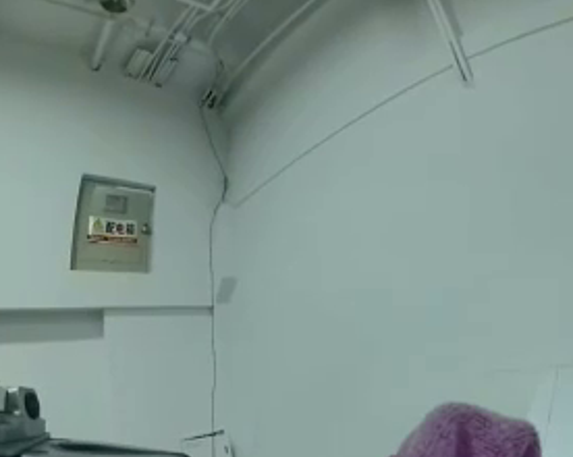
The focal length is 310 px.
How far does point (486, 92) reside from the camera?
967 millimetres

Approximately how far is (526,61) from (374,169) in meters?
0.712

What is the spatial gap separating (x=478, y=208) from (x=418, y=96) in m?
0.571

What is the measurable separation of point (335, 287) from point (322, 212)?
365mm

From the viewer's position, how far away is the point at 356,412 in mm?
1147

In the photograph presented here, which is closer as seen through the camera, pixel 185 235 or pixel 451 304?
pixel 451 304

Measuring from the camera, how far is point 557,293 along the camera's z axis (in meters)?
0.634

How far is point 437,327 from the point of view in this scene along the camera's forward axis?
0.930m

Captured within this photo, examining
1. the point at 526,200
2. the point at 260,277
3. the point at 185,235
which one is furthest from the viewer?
the point at 185,235

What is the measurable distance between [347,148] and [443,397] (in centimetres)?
114.7

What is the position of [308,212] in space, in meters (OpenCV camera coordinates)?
(0.104, -0.077, 1.607)

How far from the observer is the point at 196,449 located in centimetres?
168.9

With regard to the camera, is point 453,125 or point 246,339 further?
point 246,339

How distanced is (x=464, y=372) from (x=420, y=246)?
0.479 m

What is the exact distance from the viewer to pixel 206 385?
1.900 m

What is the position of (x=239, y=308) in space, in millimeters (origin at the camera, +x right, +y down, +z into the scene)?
(-303, 480, 2010)

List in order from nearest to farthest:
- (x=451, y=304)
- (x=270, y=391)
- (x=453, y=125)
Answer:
(x=451, y=304) < (x=453, y=125) < (x=270, y=391)

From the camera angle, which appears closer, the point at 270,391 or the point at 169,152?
the point at 270,391

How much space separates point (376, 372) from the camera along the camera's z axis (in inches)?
43.24

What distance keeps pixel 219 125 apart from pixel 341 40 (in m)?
1.191

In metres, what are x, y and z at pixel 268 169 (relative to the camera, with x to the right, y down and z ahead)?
(-0.108, -0.346, 1.986)

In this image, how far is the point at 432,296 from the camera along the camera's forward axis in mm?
972

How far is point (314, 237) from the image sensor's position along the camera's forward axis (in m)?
1.534
